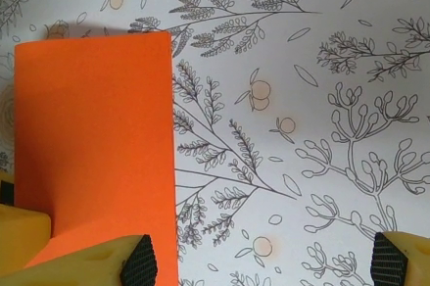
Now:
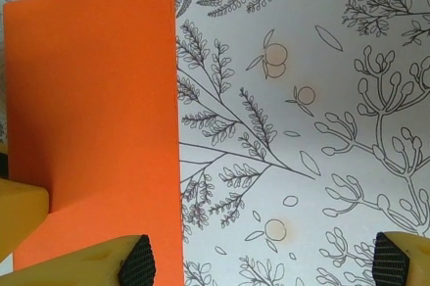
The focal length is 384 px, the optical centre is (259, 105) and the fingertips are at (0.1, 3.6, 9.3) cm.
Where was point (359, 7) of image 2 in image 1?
[331, 49]
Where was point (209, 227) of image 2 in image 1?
[202, 246]
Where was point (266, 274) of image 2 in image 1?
out of view
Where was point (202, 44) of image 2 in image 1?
[195, 81]
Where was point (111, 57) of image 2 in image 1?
[113, 92]
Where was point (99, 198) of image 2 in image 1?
[100, 222]
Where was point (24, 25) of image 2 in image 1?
[33, 64]
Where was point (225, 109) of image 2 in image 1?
[216, 138]
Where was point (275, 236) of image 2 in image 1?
[262, 252]
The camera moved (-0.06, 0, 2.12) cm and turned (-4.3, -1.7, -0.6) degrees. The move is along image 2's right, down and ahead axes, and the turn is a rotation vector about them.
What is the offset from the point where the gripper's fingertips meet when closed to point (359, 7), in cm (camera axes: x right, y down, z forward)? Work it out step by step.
Same point in image 1: (331, 49)
Lens distortion: small
With the camera's turn undone = (331, 49) rotated by (4.3, 1.7, 0.6) degrees = (345, 20)
Shift in x = 345 − 359 = -14 px
Pixels from centre = 345 − 259 = 86 px
Depth = (focal length × move right − pixels from centre × move ahead) / shift = (384 × (-0.06) − 86 × 2.12) / (-14) = (-23.04 − 182.32) / (-14) = -205.36 / (-14) = 14.7 cm
Right of the camera = (x − centre x) × depth / focal length = (359 − 259) × 14.7 / 384 = 3.8 cm
Down from the camera = (y − centre y) × depth / focal length = (7 − 105) × 14.7 / 384 = -3.8 cm
From the fingertips = (right, down, depth) − fingertips = (3.8, -3.8, 14.7) − (0.1, 3.6, 9.3) = (3.7, -7.4, 5.4) cm
Would closing now pinch that exact spot? no
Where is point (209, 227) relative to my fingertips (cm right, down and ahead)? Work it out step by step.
Same point in image 1: (202, 246)
Lens distortion: small
With the camera's turn undone = (202, 246) rotated by (4.3, 1.7, 0.6) degrees = (214, 213)
Shift in y = 213 − 227 = -14 px
Pixels from centre = 213 − 105 = 108 px
Depth = (focal length × move down − pixels from centre × move ahead) / shift = (384 × 0 − 108 × 2.12) / (-14) = (0 − 228.96) / (-14) = -228.96 / (-14) = 16.4 cm
Right of the camera = (x − centre x) × depth / focal length = (209 − 259) × 16.4 / 384 = -2.1 cm
Down from the camera = (y − centre y) × depth / focal length = (227 − 105) × 16.4 / 384 = 5.2 cm
From the fingertips = (right, down, depth) − fingertips = (-2.1, 5.2, 16.4) − (0.1, 3.6, 9.3) = (-2.2, 1.6, 7.1) cm
Would closing now pinch that exact spot? no
